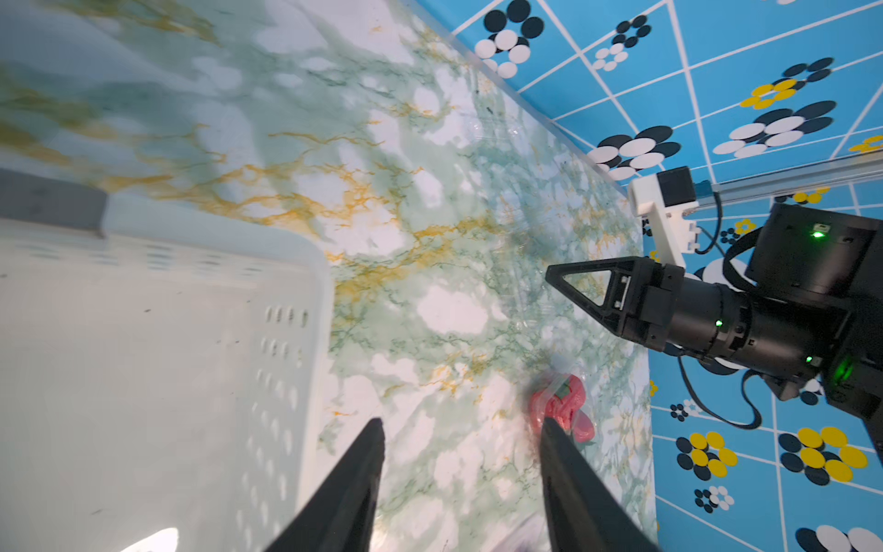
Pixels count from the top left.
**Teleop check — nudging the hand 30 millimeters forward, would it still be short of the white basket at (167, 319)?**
Yes.

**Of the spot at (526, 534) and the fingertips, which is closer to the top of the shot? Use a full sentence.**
The fingertips are closer to the top edge than the spot at (526, 534).

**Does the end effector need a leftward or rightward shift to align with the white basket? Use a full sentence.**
The side of the gripper that the white basket is on is the left.

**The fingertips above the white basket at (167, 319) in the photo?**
No.

